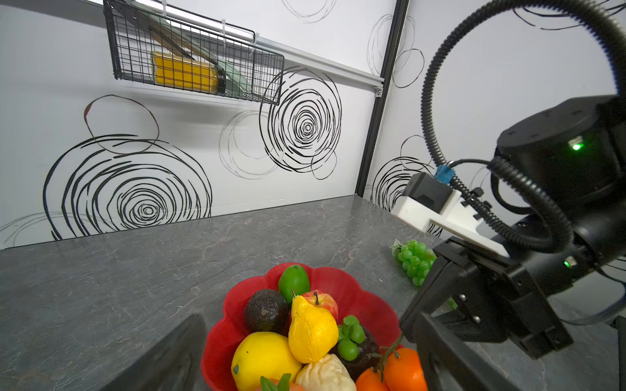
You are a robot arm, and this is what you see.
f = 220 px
distant one of the point at (273, 329), the point at (211, 97): the point at (211, 97)
further back: the point at (60, 144) or the point at (467, 267): the point at (60, 144)
est. distance the point at (273, 329) to the point at (60, 144): 54.2 cm
measured distance the point at (211, 97) to the point at (136, 307): 45.2 cm
nearest pick (the point at (136, 307), the point at (66, 376)): the point at (66, 376)
the point at (128, 157) z distance from camera: 49.9 cm
